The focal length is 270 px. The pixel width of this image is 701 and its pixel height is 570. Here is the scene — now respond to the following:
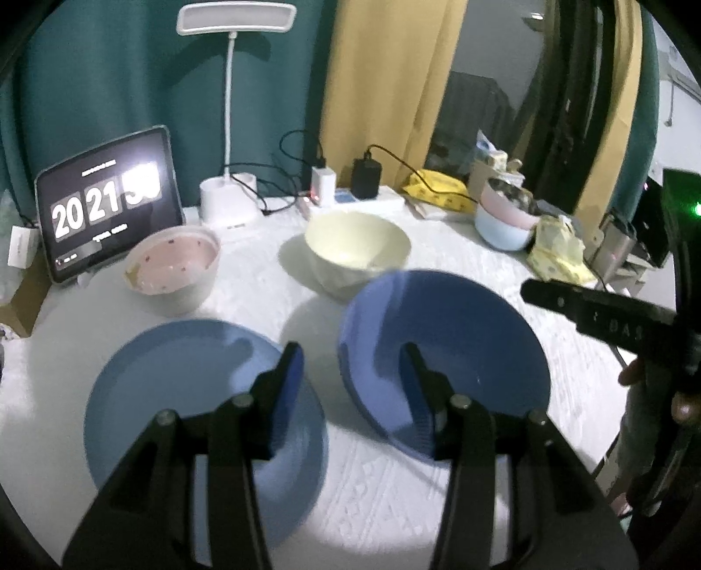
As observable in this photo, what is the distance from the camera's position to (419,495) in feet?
0.51

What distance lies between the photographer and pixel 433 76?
35.6cm

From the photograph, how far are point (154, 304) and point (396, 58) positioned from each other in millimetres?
476

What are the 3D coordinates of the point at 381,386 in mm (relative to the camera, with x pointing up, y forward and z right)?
(-88, 219, 28)

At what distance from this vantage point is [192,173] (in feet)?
1.20

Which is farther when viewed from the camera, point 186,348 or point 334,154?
point 334,154

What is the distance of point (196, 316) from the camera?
0.846 ft

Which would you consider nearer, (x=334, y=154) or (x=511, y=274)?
(x=511, y=274)

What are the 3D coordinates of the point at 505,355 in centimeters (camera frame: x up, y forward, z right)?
(-6.4, 20.5, 14.0)

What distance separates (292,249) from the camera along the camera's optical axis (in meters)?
0.37

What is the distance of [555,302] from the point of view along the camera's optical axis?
137 mm

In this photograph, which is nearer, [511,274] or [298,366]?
[298,366]

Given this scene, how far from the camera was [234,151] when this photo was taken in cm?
36.5

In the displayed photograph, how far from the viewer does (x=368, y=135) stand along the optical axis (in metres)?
0.42

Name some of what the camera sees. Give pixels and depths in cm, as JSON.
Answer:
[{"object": "flat blue plate", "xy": [174, 386], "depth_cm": 18.5}, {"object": "deeper blue dish", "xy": [473, 342], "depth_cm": 23.1}]

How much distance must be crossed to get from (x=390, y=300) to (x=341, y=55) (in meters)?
0.37

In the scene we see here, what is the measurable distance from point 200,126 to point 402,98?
33.7 cm

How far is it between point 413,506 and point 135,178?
50.7 centimetres
